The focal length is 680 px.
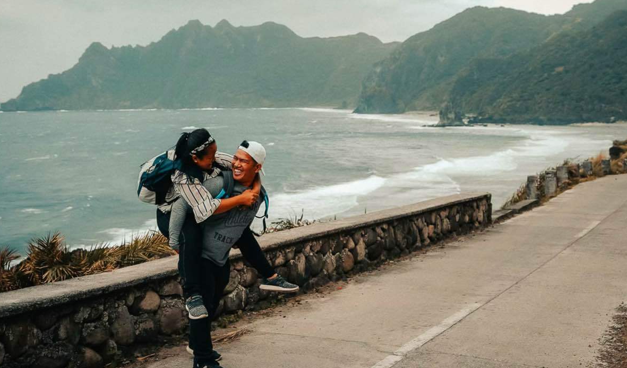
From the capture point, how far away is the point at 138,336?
17.4 feet

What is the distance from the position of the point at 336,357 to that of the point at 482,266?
14.9ft

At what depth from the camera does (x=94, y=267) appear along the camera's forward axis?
21.0ft

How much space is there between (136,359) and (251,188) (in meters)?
1.66

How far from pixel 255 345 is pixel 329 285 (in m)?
2.45

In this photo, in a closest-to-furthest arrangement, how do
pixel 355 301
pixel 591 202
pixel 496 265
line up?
1. pixel 355 301
2. pixel 496 265
3. pixel 591 202

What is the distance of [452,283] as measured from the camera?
8082mm

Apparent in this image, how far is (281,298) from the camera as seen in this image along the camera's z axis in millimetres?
7119

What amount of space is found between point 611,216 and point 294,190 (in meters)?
37.0

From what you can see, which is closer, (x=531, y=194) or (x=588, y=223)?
(x=588, y=223)

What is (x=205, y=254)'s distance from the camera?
4.68 metres

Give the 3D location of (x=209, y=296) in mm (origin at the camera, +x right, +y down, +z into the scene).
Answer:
(-726, 782, 4738)

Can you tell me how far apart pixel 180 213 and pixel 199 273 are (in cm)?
44

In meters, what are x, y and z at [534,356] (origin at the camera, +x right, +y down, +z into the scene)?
(1.72, 1.34, 5.33)

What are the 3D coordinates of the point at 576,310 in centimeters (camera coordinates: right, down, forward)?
(263, 126, 685)

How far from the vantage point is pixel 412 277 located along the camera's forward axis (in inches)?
332

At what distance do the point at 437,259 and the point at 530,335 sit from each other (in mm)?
3824

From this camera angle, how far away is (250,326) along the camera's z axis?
20.2 ft

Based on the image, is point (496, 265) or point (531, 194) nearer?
point (496, 265)

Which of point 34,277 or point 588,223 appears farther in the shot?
point 588,223

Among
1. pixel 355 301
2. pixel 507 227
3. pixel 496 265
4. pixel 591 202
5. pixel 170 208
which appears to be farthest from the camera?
pixel 591 202

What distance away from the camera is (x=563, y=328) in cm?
615

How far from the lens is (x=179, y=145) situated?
175 inches
